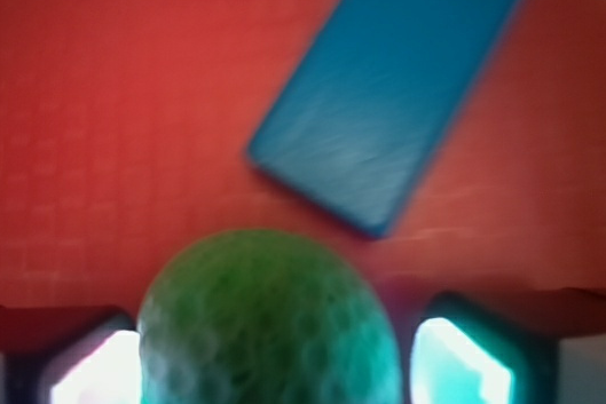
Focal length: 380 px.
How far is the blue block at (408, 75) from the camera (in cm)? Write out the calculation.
Physical size ≈ 3.5 cm
Opposite edges: (323, 27), (460, 105)
Apparent size = √((460 − 323)² + (105 − 27)²) = 158 px
Distance = focal length × physical size / apparent size = 380 × 3.5 / 158 = 8.4 cm
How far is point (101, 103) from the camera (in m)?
0.097
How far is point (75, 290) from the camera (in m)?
0.093
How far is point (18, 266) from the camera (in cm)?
9.5
